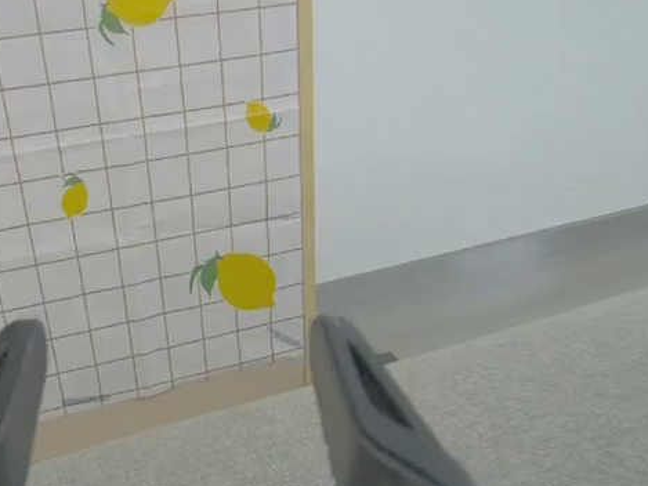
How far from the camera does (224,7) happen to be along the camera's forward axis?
0.745 metres

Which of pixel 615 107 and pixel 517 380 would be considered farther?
pixel 615 107

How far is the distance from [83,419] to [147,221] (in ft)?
0.899

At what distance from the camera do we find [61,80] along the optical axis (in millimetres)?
676

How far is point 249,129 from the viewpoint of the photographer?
805 millimetres

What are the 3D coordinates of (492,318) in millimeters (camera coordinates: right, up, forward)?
(270, -126, 1209)

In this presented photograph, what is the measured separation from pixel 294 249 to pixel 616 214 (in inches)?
32.70

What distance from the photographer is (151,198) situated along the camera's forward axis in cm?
76.8

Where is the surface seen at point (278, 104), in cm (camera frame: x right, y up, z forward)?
(-5.5, 16.4, 81.4)

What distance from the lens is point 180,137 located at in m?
0.764

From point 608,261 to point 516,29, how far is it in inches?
19.52

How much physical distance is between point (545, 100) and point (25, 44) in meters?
0.907

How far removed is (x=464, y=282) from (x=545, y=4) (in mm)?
474

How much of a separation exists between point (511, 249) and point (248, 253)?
0.687 meters

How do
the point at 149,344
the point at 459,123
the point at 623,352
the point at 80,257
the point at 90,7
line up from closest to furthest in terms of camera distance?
the point at 623,352
the point at 90,7
the point at 80,257
the point at 149,344
the point at 459,123

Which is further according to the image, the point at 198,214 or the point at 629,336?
the point at 198,214

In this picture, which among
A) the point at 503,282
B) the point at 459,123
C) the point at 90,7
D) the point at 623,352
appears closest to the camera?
the point at 623,352

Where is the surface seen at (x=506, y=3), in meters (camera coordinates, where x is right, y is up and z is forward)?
(0.271, 0.370, 1.162)

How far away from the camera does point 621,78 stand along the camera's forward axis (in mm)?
1346

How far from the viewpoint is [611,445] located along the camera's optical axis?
331 millimetres

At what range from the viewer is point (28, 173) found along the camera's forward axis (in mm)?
686

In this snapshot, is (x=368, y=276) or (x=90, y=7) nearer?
(x=90, y=7)

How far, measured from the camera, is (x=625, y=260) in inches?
56.07
